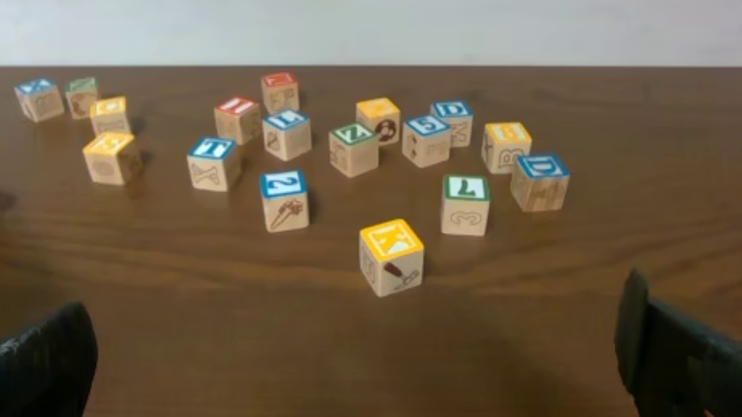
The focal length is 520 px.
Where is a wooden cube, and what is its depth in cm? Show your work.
Location: (390, 242)
Opposite edges: (383, 224), (401, 289)
Apparent size = √((401 − 383)² + (289 − 224)²) = 67 px
Actual size ≈ 4.0 cm
Depth = focal length × actual size ÷ apparent size = 520 × 4.0 ÷ 67 = 31.0 cm
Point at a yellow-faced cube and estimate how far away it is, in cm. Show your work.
Location: (507, 139)
Opposite edges: (506, 123), (506, 173)
Apparent size = 173 − 123 = 50 px
Actual size ≈ 4.0 cm
Depth = focal length × actual size ÷ apparent size = 520 × 4.0 ÷ 50 = 41.6 cm
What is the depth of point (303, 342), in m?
0.287
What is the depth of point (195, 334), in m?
0.292
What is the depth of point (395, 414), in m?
0.251
